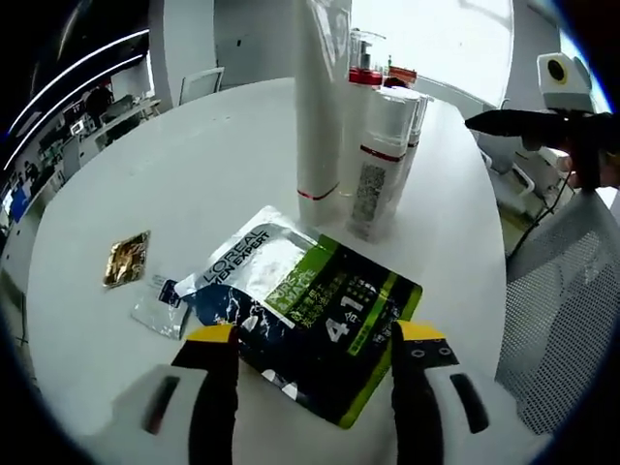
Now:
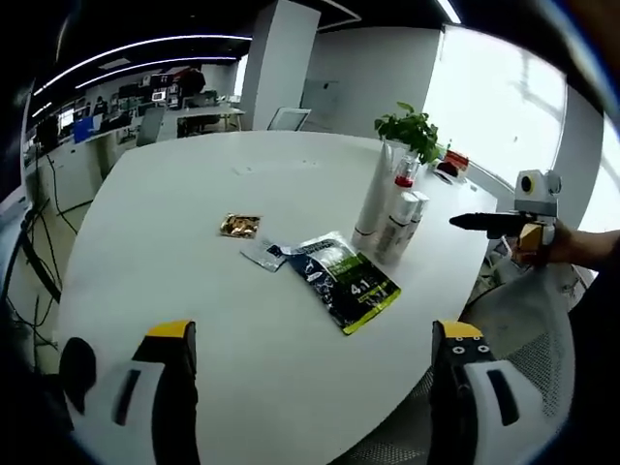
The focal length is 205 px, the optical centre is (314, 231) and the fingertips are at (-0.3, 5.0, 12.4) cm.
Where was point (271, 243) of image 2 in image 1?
[163, 279]
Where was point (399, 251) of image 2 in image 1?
[393, 207]
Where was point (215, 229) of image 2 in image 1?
[100, 280]
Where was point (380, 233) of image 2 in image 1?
[350, 187]
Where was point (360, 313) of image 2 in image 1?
[362, 376]
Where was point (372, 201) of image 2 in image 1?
[313, 122]
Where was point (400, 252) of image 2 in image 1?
[395, 207]
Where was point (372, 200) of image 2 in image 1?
[312, 120]
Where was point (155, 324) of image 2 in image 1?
out of view
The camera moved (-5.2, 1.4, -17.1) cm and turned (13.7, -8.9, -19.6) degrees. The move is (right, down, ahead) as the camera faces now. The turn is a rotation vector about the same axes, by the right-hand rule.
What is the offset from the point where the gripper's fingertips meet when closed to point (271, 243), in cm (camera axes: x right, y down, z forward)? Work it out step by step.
Match in image 1: (163, 279)
Lens distortion: too large to triangulate
Estimated depth ≈ 32.5 cm
Right of the camera ≈ -7.0 cm
Down from the camera ≈ 1.8 cm
Offset = (right, down, depth) − fingertips = (-7.0, 1.8, 32.5) − (-0.3, 5.0, 12.4) = (-6.7, -3.2, 20.1) cm
Would the fingertips close on that exact spot? no
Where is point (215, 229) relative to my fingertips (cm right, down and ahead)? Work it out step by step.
Match in image 1: (100, 280)
Lens distortion: too large to triangulate
Estimated depth ≈ 32.7 cm
Right of the camera ≈ -17.2 cm
Down from the camera ≈ -0.5 cm
Offset = (right, down, depth) − fingertips = (-17.2, -0.5, 32.7) − (-0.3, 5.0, 12.4) = (-16.9, -5.5, 20.3) cm
Would the fingertips close on that exact spot? no
